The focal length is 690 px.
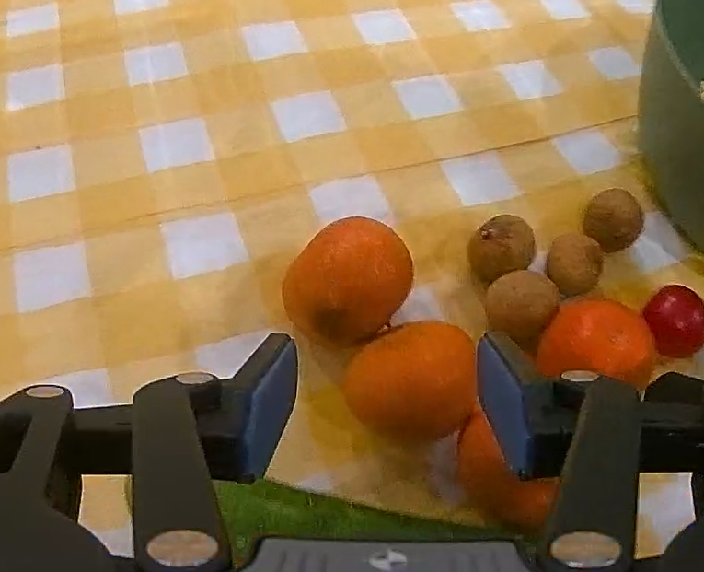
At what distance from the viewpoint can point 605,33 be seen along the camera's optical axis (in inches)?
14.81

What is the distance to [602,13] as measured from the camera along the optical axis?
0.387m

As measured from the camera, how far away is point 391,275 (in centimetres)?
22.2

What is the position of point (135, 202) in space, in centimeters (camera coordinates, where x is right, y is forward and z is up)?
(-9.0, 27.3, 3.3)

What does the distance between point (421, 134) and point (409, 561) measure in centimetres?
26.9

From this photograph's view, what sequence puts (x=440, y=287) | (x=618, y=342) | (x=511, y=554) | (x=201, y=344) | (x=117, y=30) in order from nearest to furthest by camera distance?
(x=511, y=554) < (x=618, y=342) < (x=201, y=344) < (x=440, y=287) < (x=117, y=30)

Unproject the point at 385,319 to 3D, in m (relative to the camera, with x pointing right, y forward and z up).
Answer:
(0.011, 0.227, -0.011)

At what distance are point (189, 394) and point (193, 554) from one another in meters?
0.042

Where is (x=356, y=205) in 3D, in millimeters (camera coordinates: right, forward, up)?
(2, 286, 33)

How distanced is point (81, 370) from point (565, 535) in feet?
0.665

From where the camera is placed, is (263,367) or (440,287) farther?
(440,287)

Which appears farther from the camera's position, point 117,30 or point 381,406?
point 117,30

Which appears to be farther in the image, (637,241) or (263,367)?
(637,241)

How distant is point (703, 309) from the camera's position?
9.97 inches

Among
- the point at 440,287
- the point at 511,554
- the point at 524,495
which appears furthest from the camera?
the point at 440,287

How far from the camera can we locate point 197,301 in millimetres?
254

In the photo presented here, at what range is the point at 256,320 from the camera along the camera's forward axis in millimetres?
253

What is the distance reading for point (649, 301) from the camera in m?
0.260

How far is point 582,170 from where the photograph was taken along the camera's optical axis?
1.027 ft

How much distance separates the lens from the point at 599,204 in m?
0.277

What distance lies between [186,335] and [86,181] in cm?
8.5

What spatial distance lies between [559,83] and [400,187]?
0.402 feet

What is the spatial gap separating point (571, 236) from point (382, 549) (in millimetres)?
223
